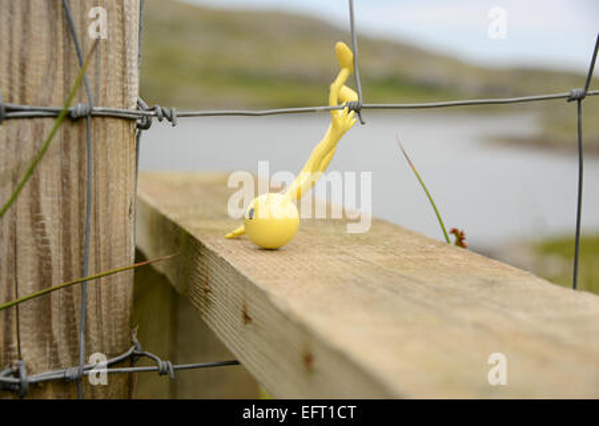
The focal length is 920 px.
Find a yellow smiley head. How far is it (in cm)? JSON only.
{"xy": [272, 220], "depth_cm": 47.1}
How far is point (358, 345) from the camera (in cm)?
34.5
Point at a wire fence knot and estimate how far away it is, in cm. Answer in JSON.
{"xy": [156, 113], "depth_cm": 46.2}
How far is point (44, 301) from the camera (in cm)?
43.3
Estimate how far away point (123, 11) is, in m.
0.447
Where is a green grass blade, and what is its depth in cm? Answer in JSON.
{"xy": [425, 189], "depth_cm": 50.7}
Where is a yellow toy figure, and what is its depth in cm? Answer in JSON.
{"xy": [281, 207], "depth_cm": 48.0}
